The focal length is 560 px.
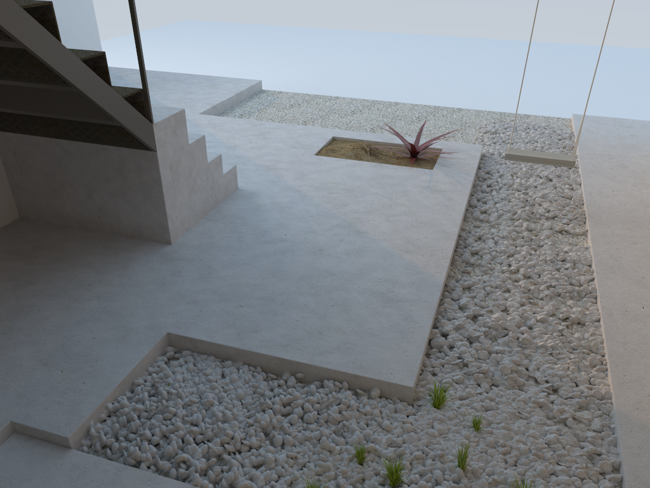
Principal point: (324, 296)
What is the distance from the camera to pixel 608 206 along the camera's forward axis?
4.11 m

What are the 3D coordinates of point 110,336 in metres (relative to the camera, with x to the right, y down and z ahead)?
(-1.02, 0.19, 2.66)

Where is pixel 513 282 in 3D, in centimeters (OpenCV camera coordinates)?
(111, -9, 332)

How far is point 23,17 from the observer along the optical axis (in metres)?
2.13

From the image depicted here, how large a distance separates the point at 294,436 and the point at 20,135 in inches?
99.6

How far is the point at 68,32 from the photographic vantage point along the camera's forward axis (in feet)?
22.8

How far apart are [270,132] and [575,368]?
3688 millimetres

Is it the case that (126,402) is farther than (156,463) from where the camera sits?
Yes

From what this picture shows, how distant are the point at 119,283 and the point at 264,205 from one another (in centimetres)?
125

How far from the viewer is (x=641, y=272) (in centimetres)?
332

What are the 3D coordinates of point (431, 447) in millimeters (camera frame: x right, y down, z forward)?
(422, 595, 2225)

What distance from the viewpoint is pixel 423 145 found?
4749mm

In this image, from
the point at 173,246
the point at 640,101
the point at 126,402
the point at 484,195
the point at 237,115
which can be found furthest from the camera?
the point at 640,101

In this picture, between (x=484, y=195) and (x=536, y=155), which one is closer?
(x=536, y=155)

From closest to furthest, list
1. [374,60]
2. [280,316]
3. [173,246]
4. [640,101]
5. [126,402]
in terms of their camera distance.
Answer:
[126,402]
[280,316]
[173,246]
[640,101]
[374,60]

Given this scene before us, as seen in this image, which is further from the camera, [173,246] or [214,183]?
[214,183]

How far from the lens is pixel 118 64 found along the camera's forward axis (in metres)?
11.4

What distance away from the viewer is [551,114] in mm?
8674

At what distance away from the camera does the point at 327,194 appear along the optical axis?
4089mm

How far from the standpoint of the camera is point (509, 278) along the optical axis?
10.9 feet

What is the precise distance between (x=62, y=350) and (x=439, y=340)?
1.77m

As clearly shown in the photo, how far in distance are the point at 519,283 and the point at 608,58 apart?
11743 mm

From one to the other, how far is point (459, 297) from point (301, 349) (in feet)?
3.44
